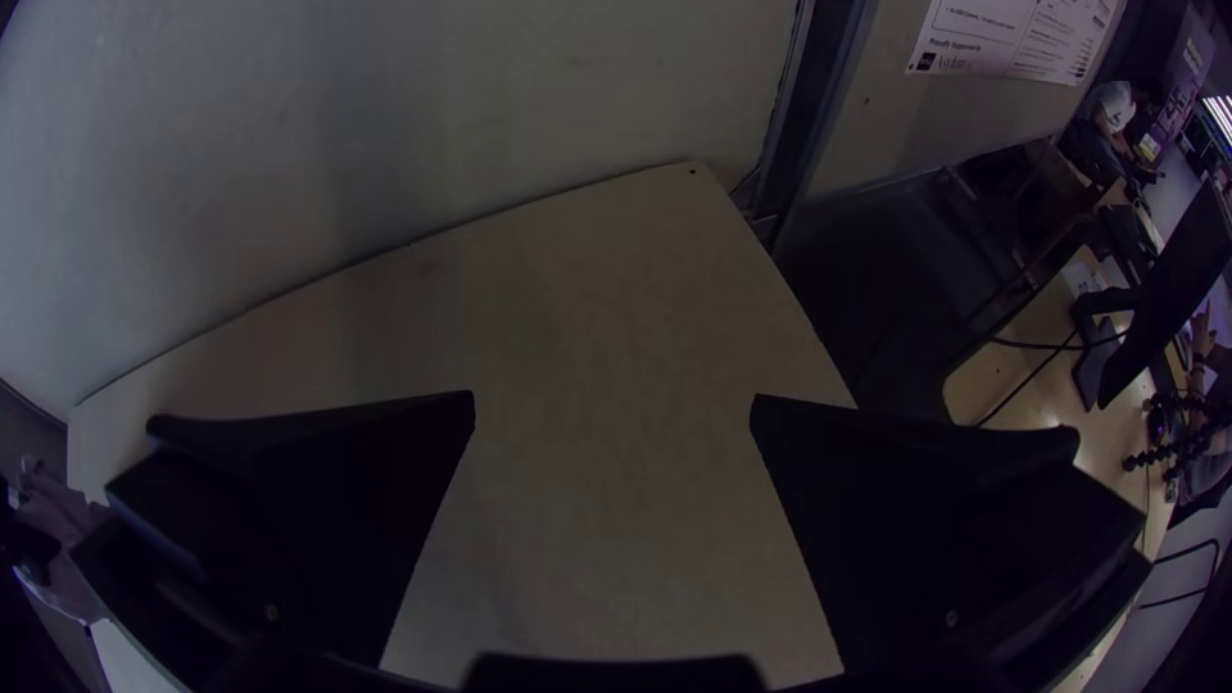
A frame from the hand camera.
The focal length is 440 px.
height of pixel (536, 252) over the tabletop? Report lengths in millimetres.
Its height is 0 millimeters.
